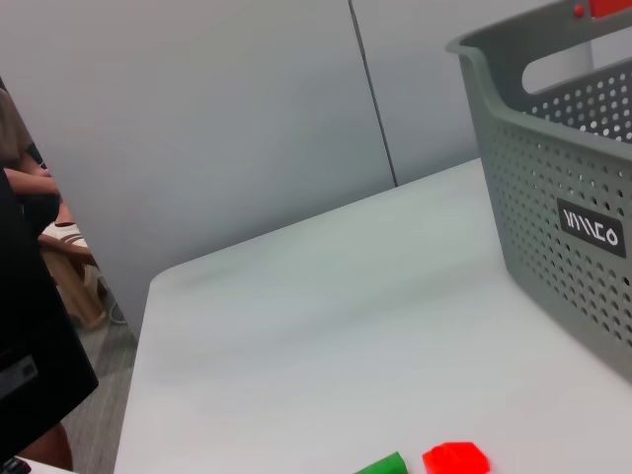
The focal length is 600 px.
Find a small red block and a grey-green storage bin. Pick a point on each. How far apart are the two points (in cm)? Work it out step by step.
Small red block: pixel (450, 458), depth ≈ 33.4 cm
Grey-green storage bin: pixel (556, 145), depth ≈ 32.7 cm
Offset in the image plane ≈ 18.1 cm
Depth offset = 33.4 − 32.7 = 0.7 cm
Total distance = √(offset in the image plane² + depth offset²) = √(18.1² + 0.7²) = 18.1 cm
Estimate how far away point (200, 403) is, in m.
0.47
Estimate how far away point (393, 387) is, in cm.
42.1
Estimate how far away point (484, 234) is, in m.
0.57
